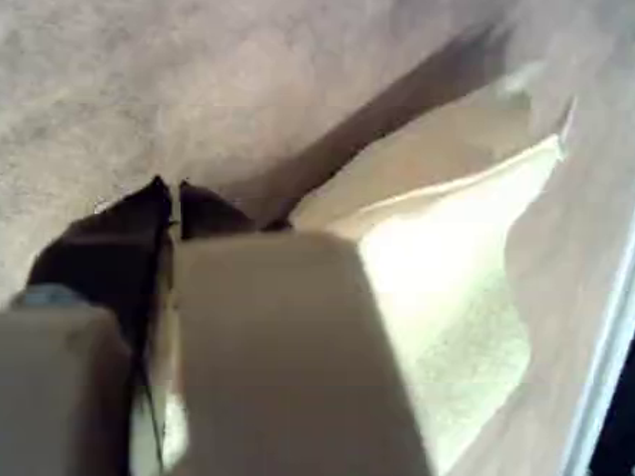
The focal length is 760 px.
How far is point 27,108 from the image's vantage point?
10.4 centimetres

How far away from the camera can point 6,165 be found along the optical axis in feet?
0.341

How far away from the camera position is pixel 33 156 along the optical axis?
0.352 ft

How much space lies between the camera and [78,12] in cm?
10.5

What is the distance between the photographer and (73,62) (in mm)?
107

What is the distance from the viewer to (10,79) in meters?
0.100

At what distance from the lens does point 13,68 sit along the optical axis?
0.100 m

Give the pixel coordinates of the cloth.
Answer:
(445,277)
